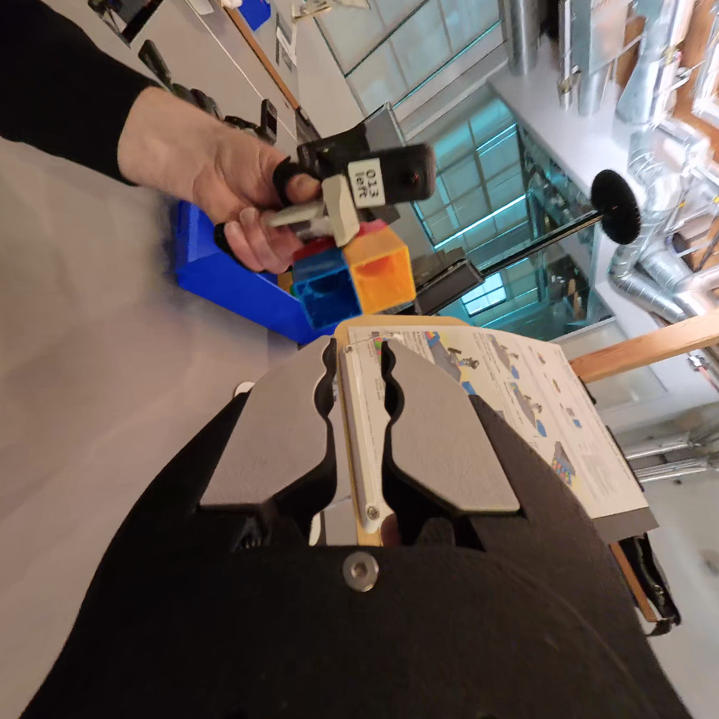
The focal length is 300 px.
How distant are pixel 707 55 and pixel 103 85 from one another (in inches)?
143.74

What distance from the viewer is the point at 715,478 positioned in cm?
306.6

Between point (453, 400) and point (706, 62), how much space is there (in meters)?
3.683

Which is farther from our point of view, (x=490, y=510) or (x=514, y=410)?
(x=514, y=410)

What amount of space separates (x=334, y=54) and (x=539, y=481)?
18.561 ft

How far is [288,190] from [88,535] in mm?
314

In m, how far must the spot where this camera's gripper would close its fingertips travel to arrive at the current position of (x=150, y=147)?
0.251

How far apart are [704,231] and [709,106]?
4.913 feet

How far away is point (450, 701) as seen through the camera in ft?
0.125

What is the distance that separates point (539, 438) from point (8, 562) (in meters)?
0.518

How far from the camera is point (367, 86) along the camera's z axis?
14.260ft

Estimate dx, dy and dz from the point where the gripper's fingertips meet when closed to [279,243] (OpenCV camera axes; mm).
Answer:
(-65, -86, 98)

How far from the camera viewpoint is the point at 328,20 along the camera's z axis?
372.2 cm

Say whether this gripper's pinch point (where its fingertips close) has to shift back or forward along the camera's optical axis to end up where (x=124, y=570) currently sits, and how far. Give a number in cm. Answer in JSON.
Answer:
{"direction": "back", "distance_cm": 9.2}

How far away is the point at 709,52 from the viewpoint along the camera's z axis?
2.024 metres

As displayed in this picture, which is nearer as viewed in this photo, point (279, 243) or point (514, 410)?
point (279, 243)

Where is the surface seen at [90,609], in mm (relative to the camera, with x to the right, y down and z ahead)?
(-43, 40, 49)

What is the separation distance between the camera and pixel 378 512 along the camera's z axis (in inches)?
11.33

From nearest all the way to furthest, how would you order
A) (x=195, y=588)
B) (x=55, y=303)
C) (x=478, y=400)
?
1. (x=195, y=588)
2. (x=478, y=400)
3. (x=55, y=303)

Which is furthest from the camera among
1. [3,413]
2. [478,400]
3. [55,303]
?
[55,303]

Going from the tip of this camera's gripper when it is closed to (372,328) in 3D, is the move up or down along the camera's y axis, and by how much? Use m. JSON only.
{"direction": "up", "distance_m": 0.037}

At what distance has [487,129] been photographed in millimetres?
4906

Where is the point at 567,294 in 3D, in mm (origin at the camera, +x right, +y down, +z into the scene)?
(3304, -1034, 4799)

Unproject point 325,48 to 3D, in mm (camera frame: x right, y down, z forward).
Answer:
(-432, -3959, 3845)

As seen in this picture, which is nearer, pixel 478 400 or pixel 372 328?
pixel 478 400

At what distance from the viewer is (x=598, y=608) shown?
0.162ft

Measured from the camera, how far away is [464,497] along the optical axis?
0.066m
